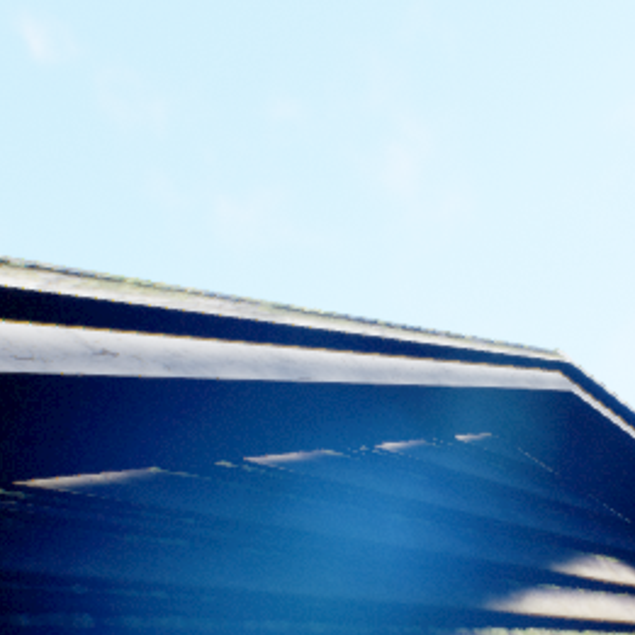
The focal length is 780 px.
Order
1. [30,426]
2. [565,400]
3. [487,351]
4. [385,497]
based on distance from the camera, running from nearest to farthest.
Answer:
[30,426]
[385,497]
[487,351]
[565,400]

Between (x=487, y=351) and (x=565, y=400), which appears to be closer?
(x=487, y=351)

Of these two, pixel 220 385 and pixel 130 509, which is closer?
pixel 220 385

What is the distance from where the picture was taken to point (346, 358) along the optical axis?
97.8 inches

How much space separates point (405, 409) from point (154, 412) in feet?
4.51

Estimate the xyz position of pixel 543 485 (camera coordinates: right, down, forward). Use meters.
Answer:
(1.32, 0.99, 4.33)

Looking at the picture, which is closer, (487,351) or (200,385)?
(200,385)

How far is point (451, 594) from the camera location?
281cm

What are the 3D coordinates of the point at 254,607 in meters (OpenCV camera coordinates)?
(-0.18, 0.82, 2.14)

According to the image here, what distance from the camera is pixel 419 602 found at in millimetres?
2645

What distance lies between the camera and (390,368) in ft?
8.73

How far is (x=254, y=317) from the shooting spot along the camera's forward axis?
2.07 meters

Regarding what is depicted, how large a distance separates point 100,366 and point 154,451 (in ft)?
2.22

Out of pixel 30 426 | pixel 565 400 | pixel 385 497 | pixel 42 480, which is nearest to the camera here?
pixel 30 426

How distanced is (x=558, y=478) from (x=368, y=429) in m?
2.00

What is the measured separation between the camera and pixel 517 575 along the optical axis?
10.7ft

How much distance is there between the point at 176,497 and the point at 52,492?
0.38m

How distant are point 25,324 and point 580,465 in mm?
3828

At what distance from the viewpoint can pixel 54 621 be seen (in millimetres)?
1739

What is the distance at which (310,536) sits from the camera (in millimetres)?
2552

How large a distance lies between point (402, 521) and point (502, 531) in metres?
0.77

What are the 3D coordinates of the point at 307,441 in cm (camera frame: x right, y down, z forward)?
(-3, 47, 288)

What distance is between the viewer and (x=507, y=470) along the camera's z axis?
4.13 metres
